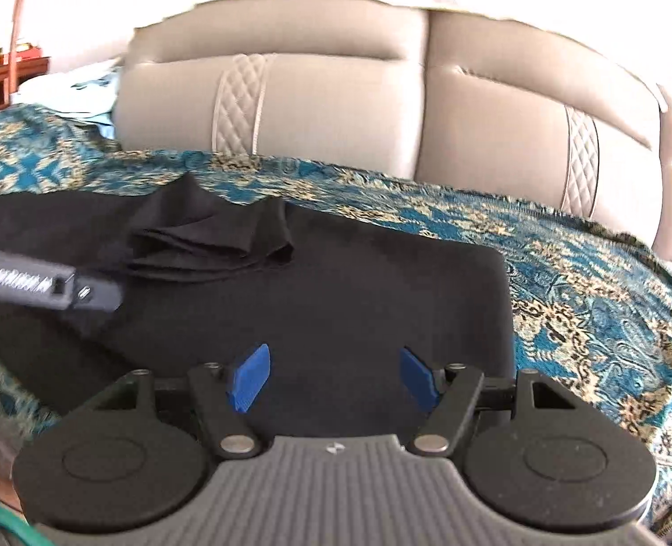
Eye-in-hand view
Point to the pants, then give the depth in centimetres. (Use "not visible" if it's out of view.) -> <362, 296>, 23.5 centimetres
